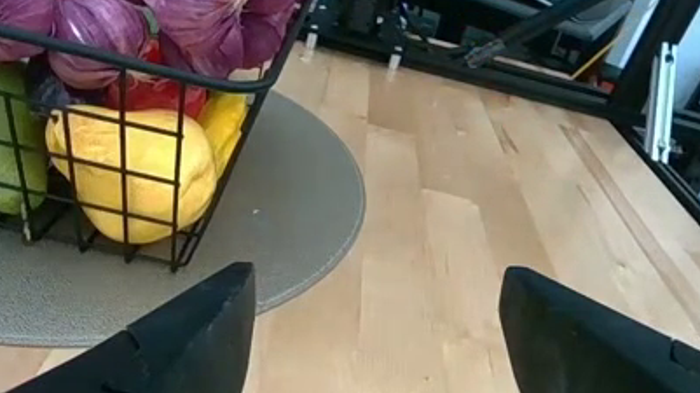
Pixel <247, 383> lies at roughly 0.270 metres from the camera.
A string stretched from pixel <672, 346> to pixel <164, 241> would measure 0.309 metres.
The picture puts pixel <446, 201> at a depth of 0.476 metres.
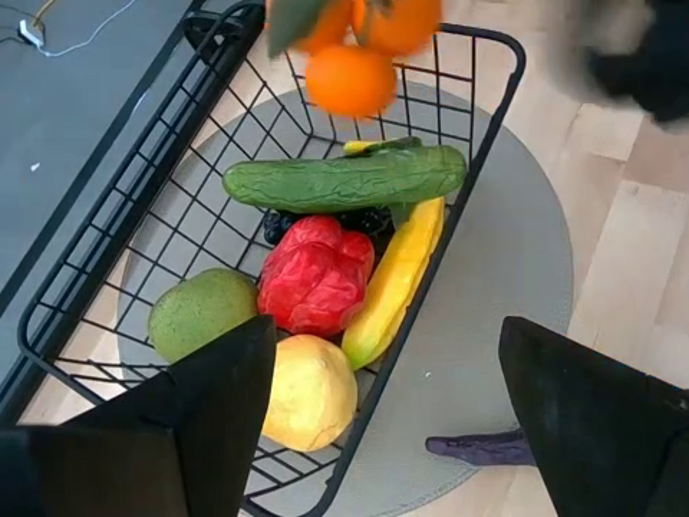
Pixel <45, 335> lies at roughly 0.416 metres from the camera.
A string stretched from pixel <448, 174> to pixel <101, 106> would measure 1.929 metres.
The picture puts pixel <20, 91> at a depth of 1.977 metres.
